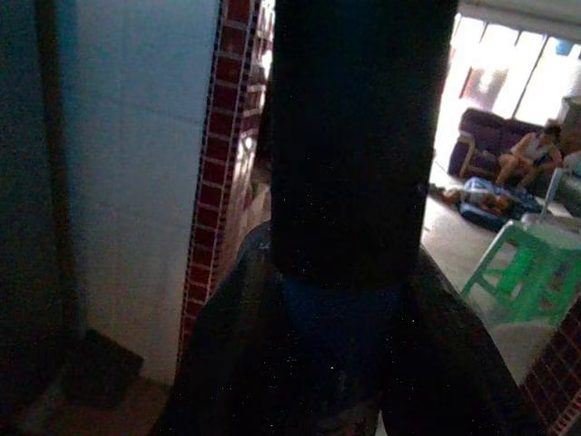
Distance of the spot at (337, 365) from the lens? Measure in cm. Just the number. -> 6.5
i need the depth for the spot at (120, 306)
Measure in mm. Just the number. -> 917
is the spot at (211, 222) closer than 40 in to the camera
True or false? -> true
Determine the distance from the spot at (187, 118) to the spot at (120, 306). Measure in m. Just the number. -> 0.518
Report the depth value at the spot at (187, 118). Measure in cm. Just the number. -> 69.7
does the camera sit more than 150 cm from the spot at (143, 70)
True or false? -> false
